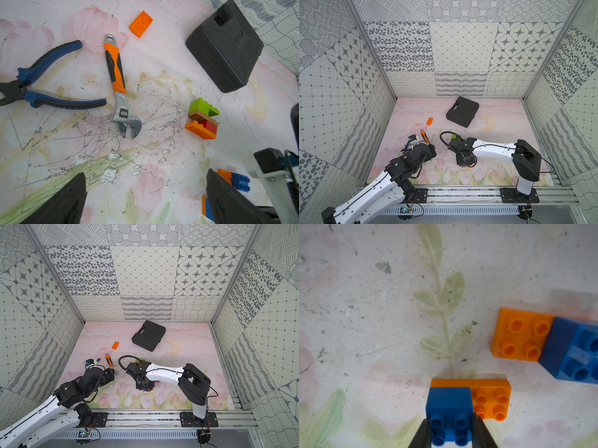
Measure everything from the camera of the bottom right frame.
Is the long orange brick seen at (490, 400) left or right of the gripper, and by how much? Round it. -> Right by 0.03m
Project the fingertip-to-long orange brick seen at (490, 400) vector onto the approach axis: how long is it? Round it. -> Approx. 0.02m
So if I just push forward from here, do I pass within 0.03m of the blue square brick seen at (449, 402)? Yes or no? -> Yes
